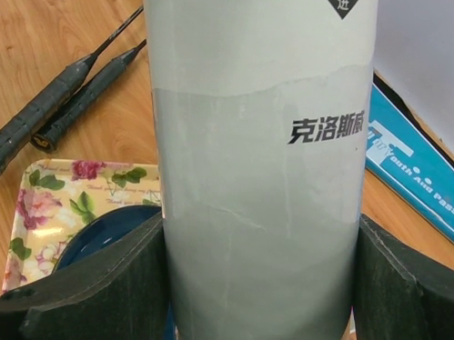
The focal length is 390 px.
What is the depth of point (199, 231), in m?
0.098
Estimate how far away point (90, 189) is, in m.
0.404
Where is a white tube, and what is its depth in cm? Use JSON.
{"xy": [261, 22], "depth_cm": 7.9}
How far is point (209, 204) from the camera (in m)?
0.094
